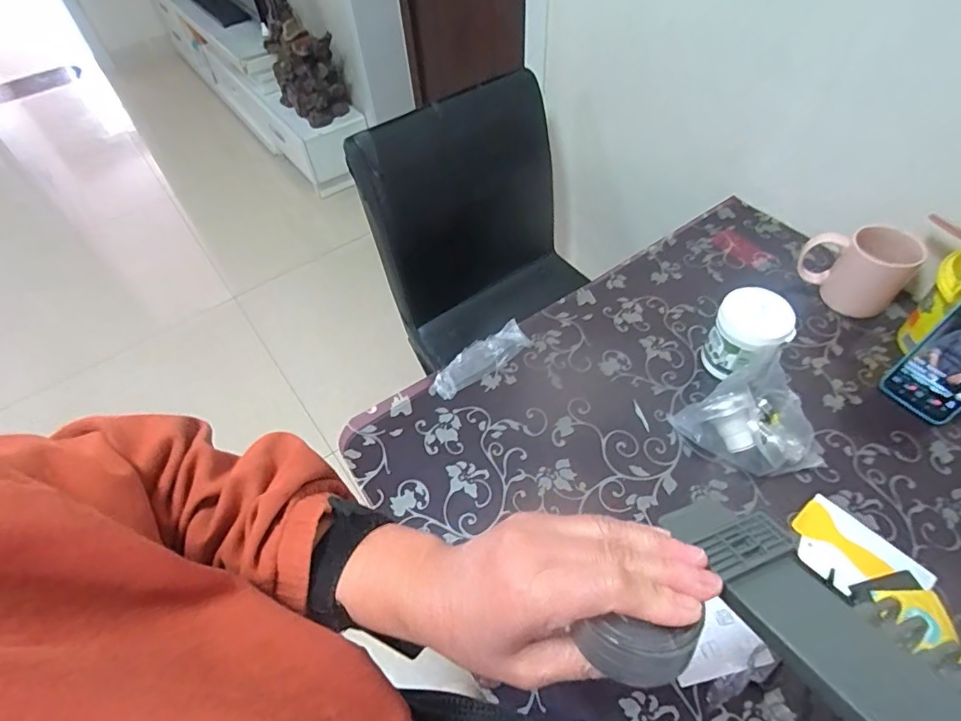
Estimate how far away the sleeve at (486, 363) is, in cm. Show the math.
Endpoints: (430, 391), (523, 332)
Actual span ~ 15.6 cm
Span in the image = sqrt((523 - 430)**2 + (391 - 332)**2) = 110 px
Focal length ~ 520 px
Depth = focal length * actual span / span in the image = 520 * 15.6 / 110 = 73.7 cm
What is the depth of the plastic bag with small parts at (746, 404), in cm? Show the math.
Endpoints: (672, 426), (788, 379)
Actual span ~ 14.6 cm
Span in the image = sqrt((788 - 672)**2 + (426 - 379)**2) = 125 px
Depth = focal length * actual span / span in the image = 520 * 14.6 / 125 = 60.7 cm
